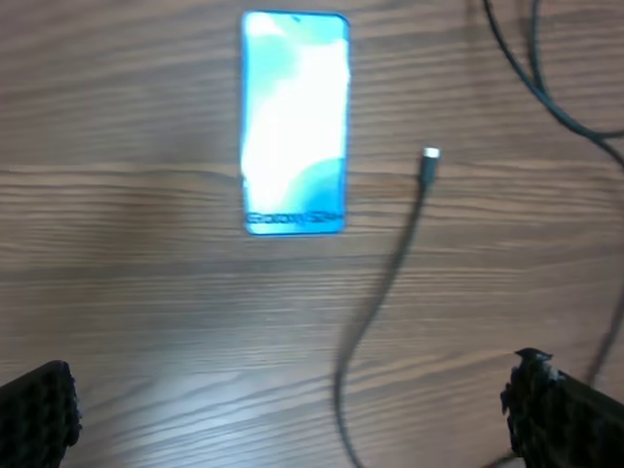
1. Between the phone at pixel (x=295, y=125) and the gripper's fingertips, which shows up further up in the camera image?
the phone at pixel (x=295, y=125)
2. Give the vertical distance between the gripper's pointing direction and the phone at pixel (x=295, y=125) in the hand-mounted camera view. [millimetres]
9 mm up
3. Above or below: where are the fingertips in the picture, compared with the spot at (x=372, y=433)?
above
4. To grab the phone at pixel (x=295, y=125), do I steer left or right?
right
